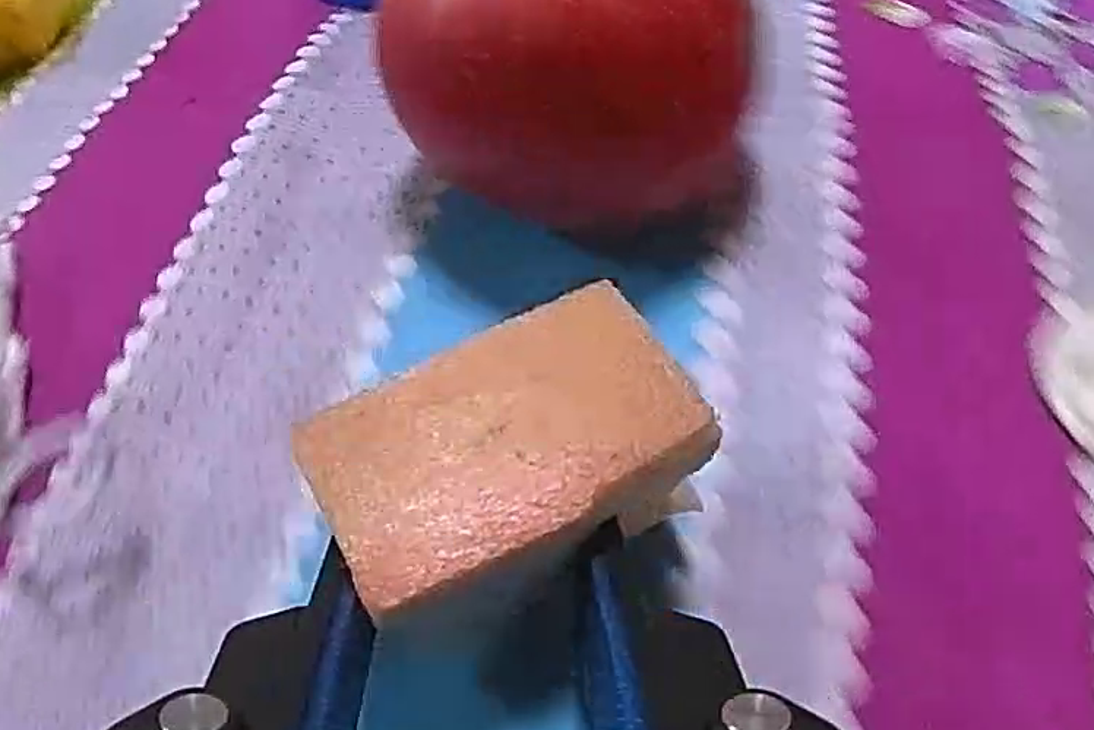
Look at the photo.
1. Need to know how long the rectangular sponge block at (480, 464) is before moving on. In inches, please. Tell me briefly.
Best guess, 1.8 inches.
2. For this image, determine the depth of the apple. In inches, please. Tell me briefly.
Its depth is about 5.5 inches.
